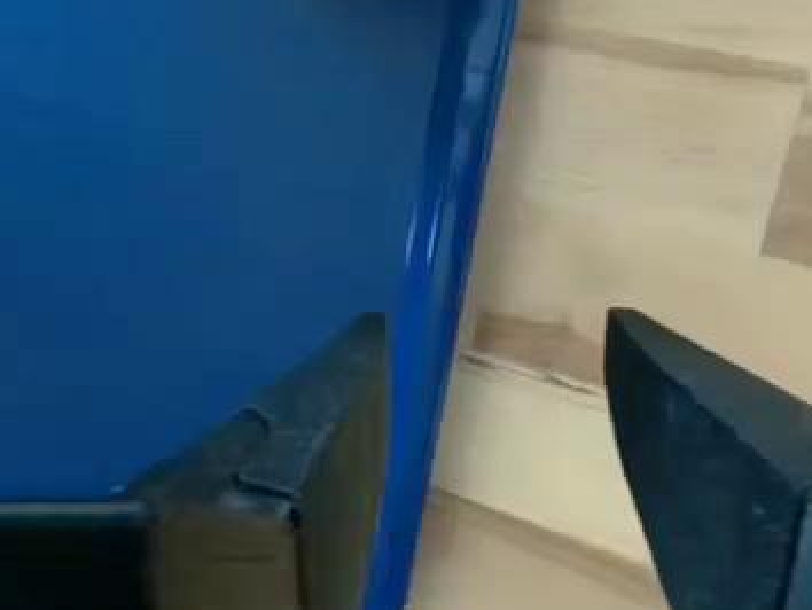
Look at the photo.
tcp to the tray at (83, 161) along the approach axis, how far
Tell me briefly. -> That'd be 5.4 inches.
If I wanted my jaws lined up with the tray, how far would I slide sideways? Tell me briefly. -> About 5.0 inches to the left, I think.
